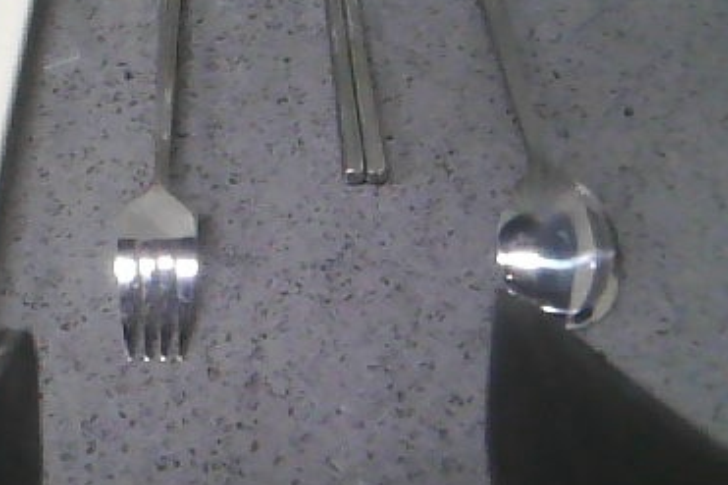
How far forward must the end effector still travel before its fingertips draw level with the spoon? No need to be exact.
170 millimetres.
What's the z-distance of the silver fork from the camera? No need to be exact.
292 millimetres.
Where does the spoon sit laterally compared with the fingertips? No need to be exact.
90 millimetres to the right.
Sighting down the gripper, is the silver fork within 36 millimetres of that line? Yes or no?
No.
